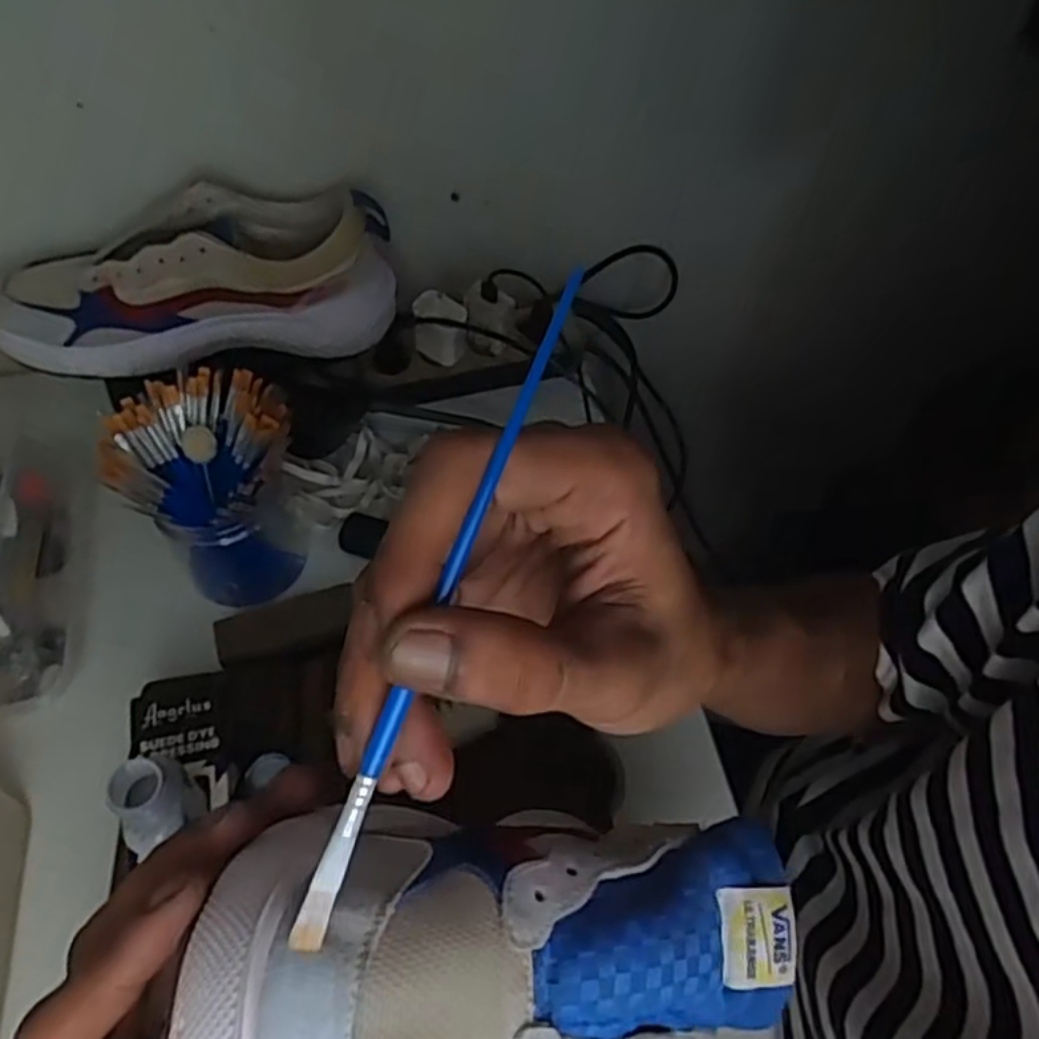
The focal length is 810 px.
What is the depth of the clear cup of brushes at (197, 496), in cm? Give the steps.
Opposite edges: (210, 368), (210, 601)
Real span parallel to the image plane ≈ 16.1 cm
Span in pixels = 601 - 368 = 233 px
Distance = focal length * real span / span in pixels = 810 * 16.1 / 233 = 56.0 cm
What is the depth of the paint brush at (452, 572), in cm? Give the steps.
Opposite edges: (568, 278), (305, 951)
Real span parallel to the image plane ≈ 16.5 cm
Span in pixels = sqrt((568 - 305)^2 + (951 - 278)^2) = 723 px
Distance = focal length * real span / span in pixels = 810 * 16.5 / 723 = 18.5 cm
